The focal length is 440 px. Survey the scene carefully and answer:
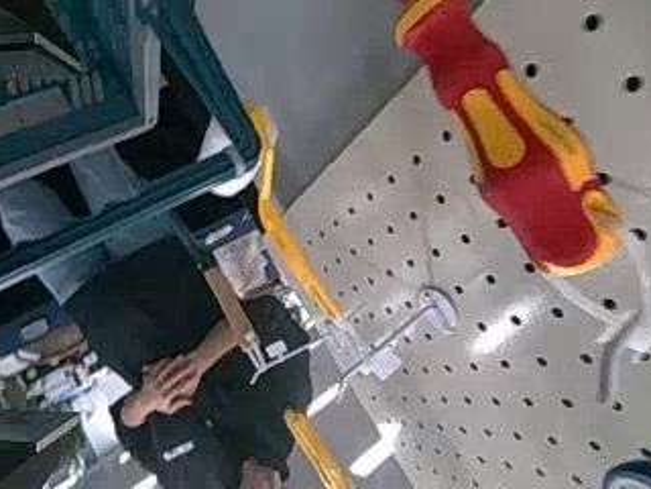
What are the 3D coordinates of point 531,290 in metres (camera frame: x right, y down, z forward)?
(0.115, 0.026, 0.255)

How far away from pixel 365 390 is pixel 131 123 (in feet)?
1.142

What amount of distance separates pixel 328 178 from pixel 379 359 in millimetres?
151

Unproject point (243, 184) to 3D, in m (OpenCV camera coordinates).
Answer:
(-0.060, -0.043, 0.316)

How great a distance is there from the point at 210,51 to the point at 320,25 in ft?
0.507

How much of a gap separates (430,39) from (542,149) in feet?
0.165

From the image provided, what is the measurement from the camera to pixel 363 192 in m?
0.334

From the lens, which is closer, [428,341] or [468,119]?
[468,119]

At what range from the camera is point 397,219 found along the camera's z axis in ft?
1.034

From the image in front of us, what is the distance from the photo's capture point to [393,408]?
17.60 inches

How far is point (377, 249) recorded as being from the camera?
34.8cm

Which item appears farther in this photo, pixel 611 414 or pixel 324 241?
pixel 324 241

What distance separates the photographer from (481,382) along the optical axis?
32.3cm

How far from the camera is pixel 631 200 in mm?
196

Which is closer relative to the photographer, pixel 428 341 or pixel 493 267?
pixel 493 267

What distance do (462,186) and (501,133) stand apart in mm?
127

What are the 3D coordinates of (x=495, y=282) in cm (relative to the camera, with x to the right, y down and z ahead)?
(10.2, 2.3, 27.2)

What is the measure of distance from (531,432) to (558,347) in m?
0.085

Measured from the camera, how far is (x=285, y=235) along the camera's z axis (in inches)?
11.14

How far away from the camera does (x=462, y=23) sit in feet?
0.463

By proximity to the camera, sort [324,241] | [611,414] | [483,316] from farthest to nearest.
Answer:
[324,241]
[483,316]
[611,414]

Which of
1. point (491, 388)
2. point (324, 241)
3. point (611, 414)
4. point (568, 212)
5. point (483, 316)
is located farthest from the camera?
point (324, 241)

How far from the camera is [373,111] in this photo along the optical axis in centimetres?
33.5
